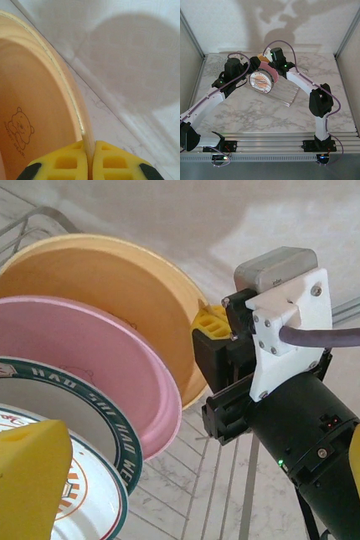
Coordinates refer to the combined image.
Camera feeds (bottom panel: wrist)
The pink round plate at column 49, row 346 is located 21.1 cm from the end effector's fingertips.
